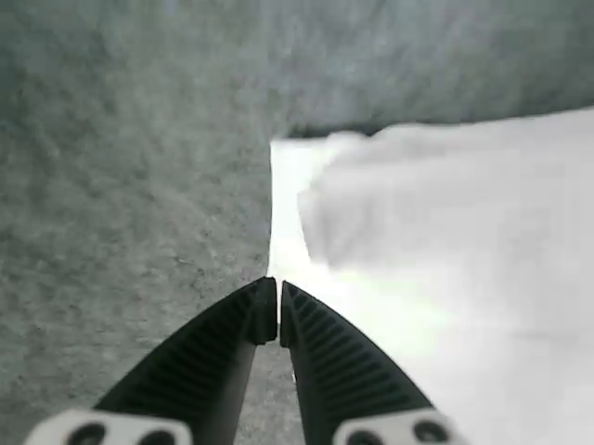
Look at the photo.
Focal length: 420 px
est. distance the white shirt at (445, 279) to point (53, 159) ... 14.8 centimeters
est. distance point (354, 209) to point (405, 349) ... 6.9 centimeters
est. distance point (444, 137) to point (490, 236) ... 4.3 centimeters
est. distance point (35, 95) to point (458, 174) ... 14.0 centimeters
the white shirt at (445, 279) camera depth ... 16.2 centimeters
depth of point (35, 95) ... 13.2 centimeters
